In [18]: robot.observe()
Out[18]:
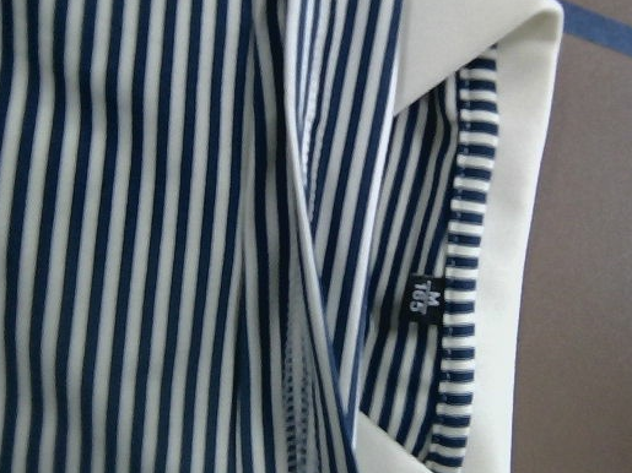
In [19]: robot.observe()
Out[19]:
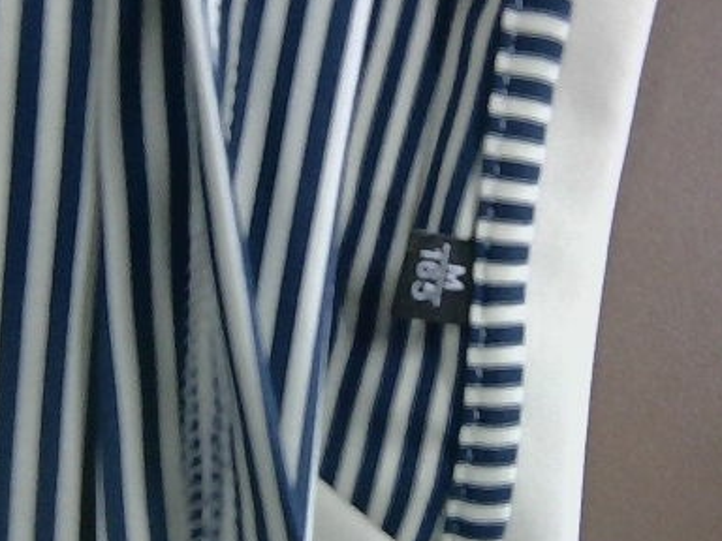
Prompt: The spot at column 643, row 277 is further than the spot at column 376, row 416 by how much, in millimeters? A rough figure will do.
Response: 25 mm

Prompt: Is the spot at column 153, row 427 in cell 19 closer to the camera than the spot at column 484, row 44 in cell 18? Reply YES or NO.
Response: YES

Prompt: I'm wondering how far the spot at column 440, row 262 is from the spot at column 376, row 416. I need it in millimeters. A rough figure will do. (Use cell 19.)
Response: 28 mm

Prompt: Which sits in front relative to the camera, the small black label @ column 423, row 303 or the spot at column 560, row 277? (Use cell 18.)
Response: the small black label @ column 423, row 303

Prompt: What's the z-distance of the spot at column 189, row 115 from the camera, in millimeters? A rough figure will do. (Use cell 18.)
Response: 145 mm

